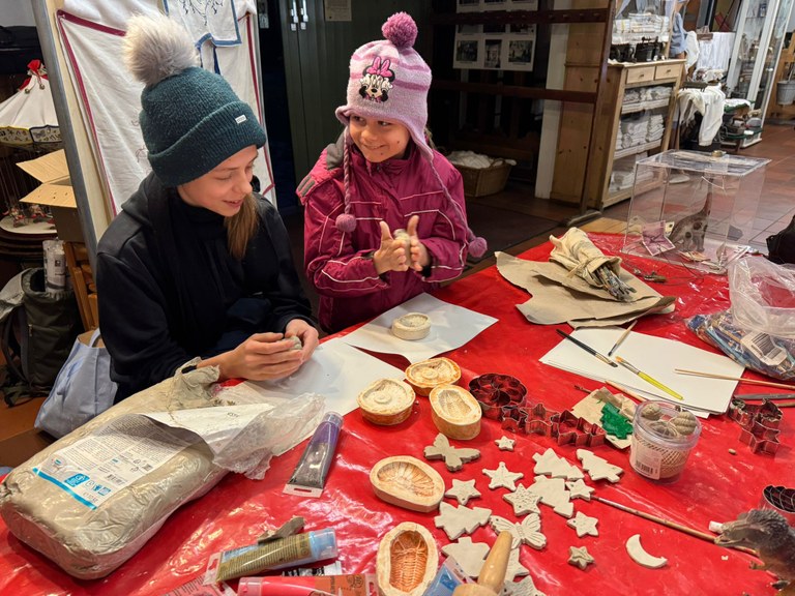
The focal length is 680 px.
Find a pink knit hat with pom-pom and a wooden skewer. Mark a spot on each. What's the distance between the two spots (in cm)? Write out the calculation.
Pink knit hat with pom-pom: pixel (392, 99), depth ≈ 124.9 cm
Wooden skewer: pixel (668, 524), depth ≈ 85.2 cm
Difference in the image plane ≈ 73.2 cm
Depth difference = 124.9 − 85.2 = 39.7 cm
Straight-line distance = √(difference in the image plane² + depth difference²) = √(73.2² + 39.7²) = 83.3 cm
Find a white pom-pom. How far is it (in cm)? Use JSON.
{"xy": [157, 49], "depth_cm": 99.8}
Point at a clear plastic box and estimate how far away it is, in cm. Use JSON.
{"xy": [696, 208], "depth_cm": 178.1}
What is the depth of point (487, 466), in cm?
94.4
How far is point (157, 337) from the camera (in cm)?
113.1
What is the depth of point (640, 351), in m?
1.236
